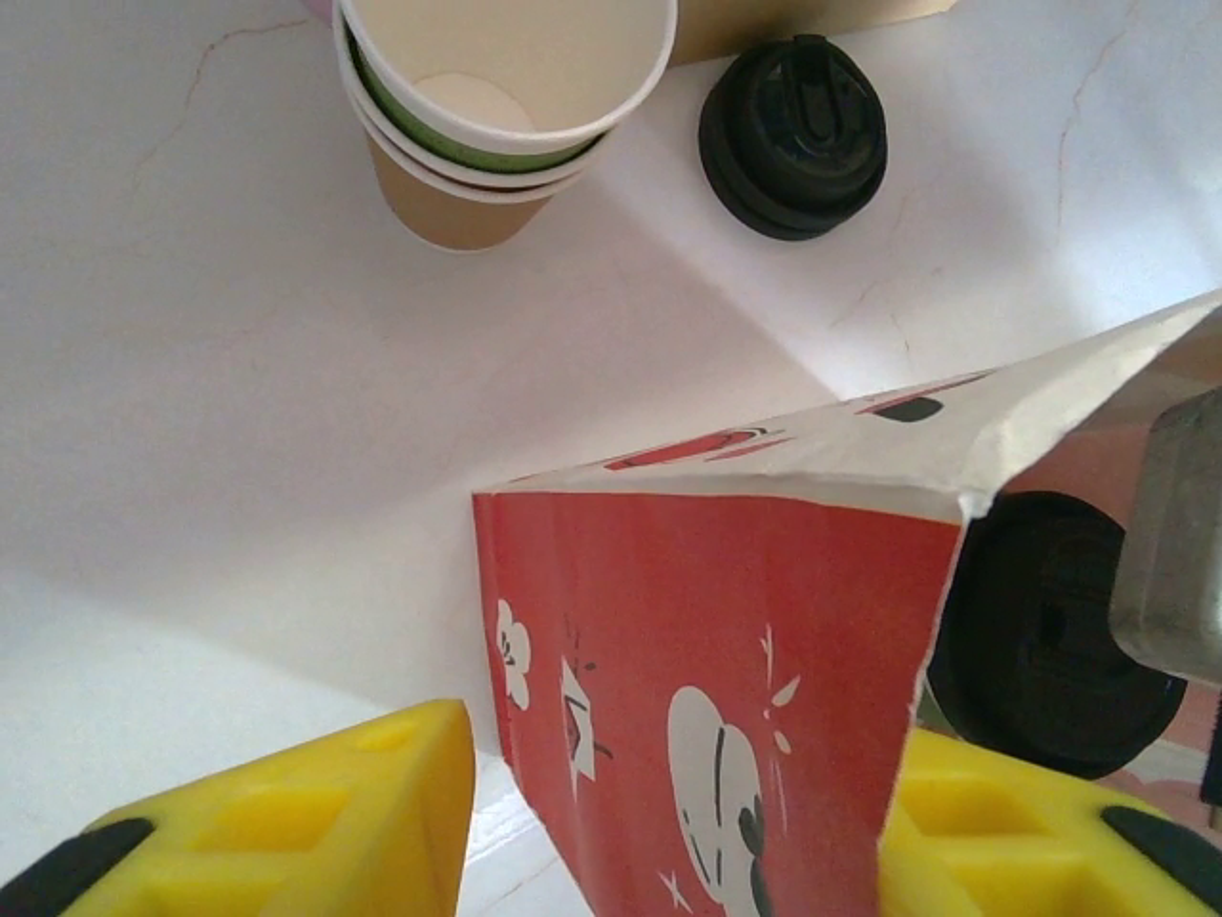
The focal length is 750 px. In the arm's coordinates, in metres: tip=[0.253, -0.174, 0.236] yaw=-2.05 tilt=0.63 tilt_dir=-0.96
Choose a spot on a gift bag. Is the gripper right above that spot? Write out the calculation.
Gift bag: at (711, 606)
Where the gripper would land: (451, 601)
Gap right in the image ≈ 0.006 m
Gap up in the image ≈ 0.018 m
Image right, in the arm's axes = (cos(yaw), sin(yaw)) = (cos(-2.05), sin(-2.05)) = (-0.461, -0.887)
Image up, in the arm's axes = (-sin(yaw), cos(yaw)) = (0.887, -0.461)
Move = gap right * image right + gap up * image up = 0.006 * (-0.461, -0.887) + 0.018 * (0.887, -0.461) = (0.013, -0.014) m
New position = tip + move = (0.253, -0.174) + (0.013, -0.014) = (0.266, -0.188) m
Distance to move = sqrt(0.013^2 + (-0.014)^2) = 0.019 m
Lined up (within 0.02 m)? 0.019 < 0.02, so yes
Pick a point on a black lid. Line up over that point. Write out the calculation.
Black lid: at (791, 119)
Where the gripper would land: (451, 601)
Gap right in the image ≈ 0.140 m
Gap up in the image ≈ 0.206 m
Image right, in the arm's axes = (cos(yaw), sin(yaw)) = (cos(-2.05), sin(-2.05)) = (-0.461, -0.887)
Image up, in the arm's axes = (-sin(yaw), cos(yaw)) = (0.887, -0.461)
Move = gap right * image right + gap up * image up = 0.140 * (-0.461, -0.887) + 0.206 * (0.887, -0.461) = (0.118, -0.219) m
New position = tip + move = (0.253, -0.174) + (0.118, -0.219) = (0.371, -0.393) m
Distance to move = sqrt(0.118^2 + (-0.219)^2) = 0.249 m
Lined up already (within 0.02 m)? 0.249 >= 0.02, so no
